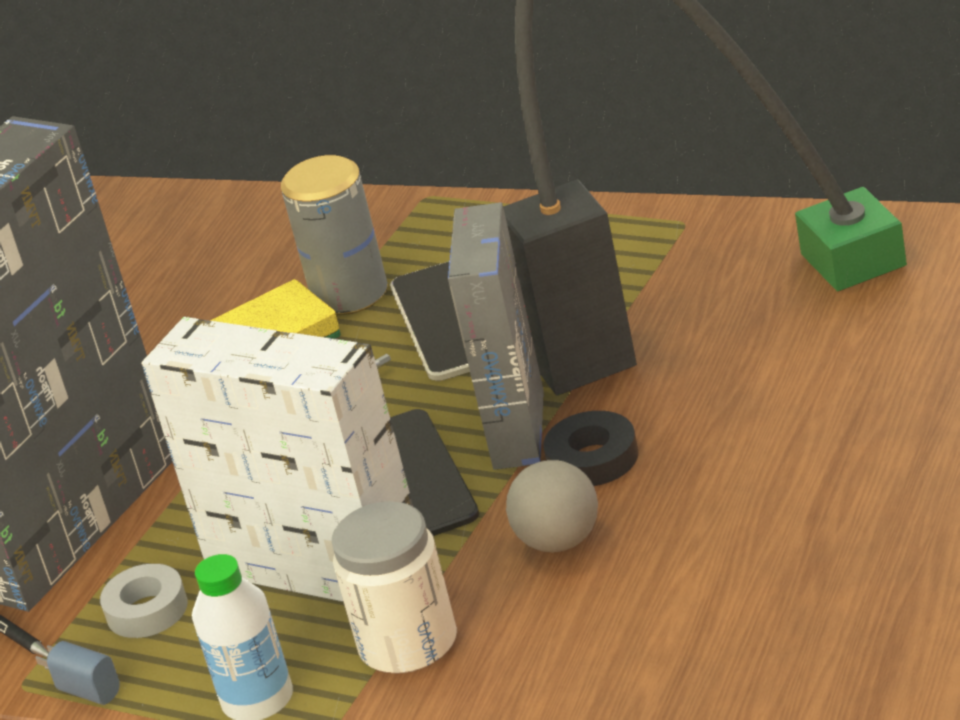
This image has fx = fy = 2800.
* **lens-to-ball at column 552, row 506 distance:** 6.6 ft
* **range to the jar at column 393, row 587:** 6.3 ft
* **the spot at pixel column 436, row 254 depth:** 7.9 ft
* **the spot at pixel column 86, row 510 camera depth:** 7.0 ft
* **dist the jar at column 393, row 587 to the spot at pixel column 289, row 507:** 0.4 ft
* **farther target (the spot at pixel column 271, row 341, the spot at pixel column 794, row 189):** the spot at pixel column 794, row 189
